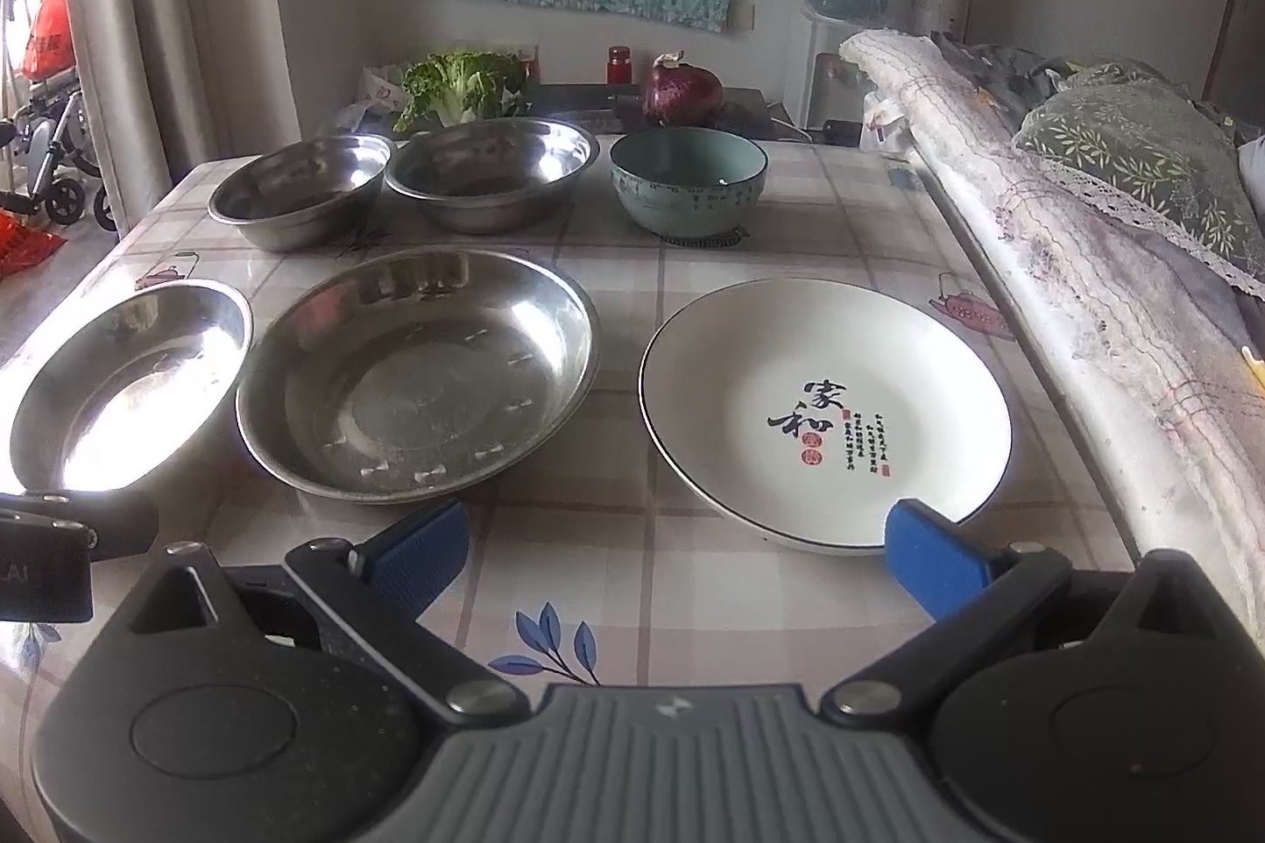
Say someone nudges the larger steel bowl at (419,373) straight toward the middle of the picture. Would it slide right or left?
Answer:
Right
Does a leftward nudge carry the larger steel bowl at (419,373) toward the centre or away from the centre of the image?
Answer:
Away from the centre
